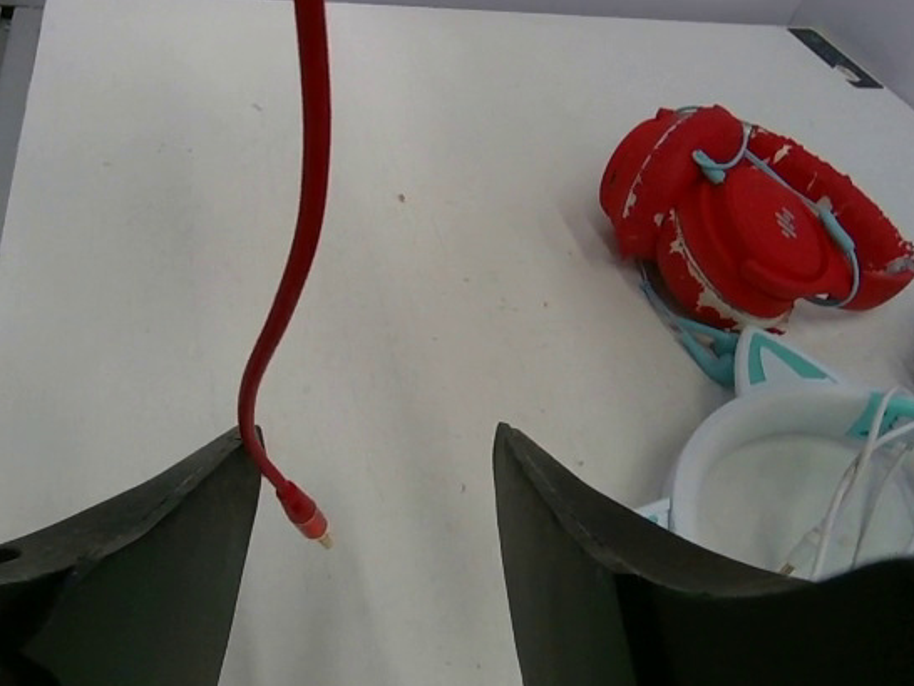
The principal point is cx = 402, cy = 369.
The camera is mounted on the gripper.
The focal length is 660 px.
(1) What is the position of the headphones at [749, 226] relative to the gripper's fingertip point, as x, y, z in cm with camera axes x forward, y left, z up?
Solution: (16.3, -17.3, 8.5)
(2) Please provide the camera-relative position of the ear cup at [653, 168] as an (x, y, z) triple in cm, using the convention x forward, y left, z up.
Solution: (32.6, -12.6, 10.1)
